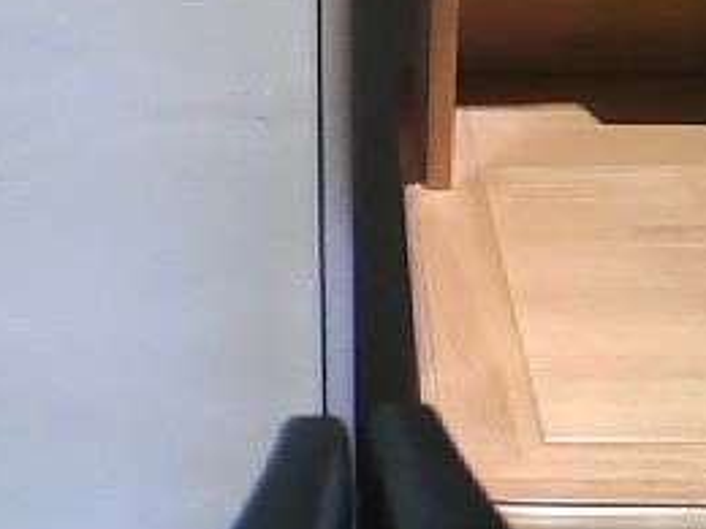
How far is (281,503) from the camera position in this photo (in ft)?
0.33

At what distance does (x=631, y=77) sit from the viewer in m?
0.96

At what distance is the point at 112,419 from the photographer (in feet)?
2.75

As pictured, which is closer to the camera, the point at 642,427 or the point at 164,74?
the point at 642,427

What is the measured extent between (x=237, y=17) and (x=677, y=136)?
0.30 meters

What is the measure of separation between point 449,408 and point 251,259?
0.25 meters

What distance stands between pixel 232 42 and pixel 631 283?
0.820 feet

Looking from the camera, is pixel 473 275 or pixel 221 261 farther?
pixel 221 261

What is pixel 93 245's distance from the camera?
0.79m

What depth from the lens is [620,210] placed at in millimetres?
744

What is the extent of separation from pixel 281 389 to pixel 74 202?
17.0 cm

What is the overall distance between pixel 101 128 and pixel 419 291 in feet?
0.71

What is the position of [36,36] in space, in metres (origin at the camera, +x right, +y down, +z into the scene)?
(-0.173, -0.124, 0.729)

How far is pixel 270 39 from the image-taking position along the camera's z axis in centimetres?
72.9

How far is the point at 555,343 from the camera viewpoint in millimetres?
613

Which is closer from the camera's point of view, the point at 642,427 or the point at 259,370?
the point at 642,427

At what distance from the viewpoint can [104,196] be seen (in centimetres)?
77.1

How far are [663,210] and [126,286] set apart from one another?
0.31 m

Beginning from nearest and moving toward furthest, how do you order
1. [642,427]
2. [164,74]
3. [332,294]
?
[642,427]
[164,74]
[332,294]

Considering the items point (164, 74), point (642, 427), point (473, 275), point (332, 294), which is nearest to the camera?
point (642, 427)

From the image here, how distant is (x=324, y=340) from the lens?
816 mm

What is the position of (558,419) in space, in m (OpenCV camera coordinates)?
(0.083, 0.063, 0.555)

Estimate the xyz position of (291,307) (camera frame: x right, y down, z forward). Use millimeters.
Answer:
(-36, 26, 802)
